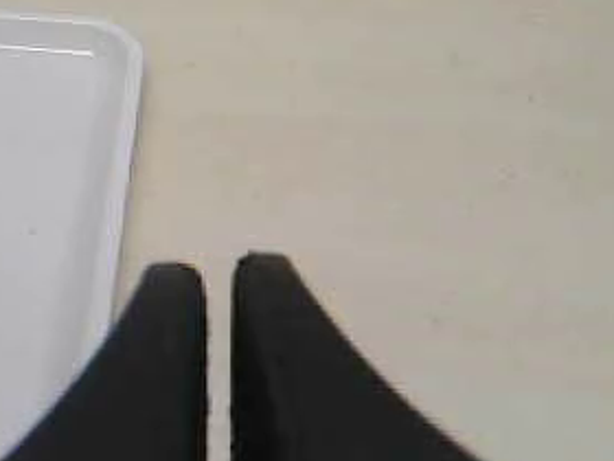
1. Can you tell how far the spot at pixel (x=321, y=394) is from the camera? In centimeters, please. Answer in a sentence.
From where the picture was taken, the spot at pixel (x=321, y=394) is about 8.7cm away.
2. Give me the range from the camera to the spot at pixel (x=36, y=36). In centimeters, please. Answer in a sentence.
The depth at the spot at pixel (x=36, y=36) is 48.3cm.
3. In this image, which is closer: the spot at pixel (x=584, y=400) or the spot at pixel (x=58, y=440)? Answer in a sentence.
Of the spot at pixel (x=584, y=400) and the spot at pixel (x=58, y=440), nearest the camera position is the spot at pixel (x=58, y=440).
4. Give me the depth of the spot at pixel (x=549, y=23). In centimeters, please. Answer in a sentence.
The distance from the camera to the spot at pixel (x=549, y=23) is 56.1cm.
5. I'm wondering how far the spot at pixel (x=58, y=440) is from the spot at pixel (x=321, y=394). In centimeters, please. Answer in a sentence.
The segment joining the spot at pixel (x=321, y=394) and the spot at pixel (x=58, y=440) has a length of 2.1cm.
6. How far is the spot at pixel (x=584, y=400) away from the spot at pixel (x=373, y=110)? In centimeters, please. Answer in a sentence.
Measured point to point, the spot at pixel (x=584, y=400) and the spot at pixel (x=373, y=110) are 16.2cm apart.
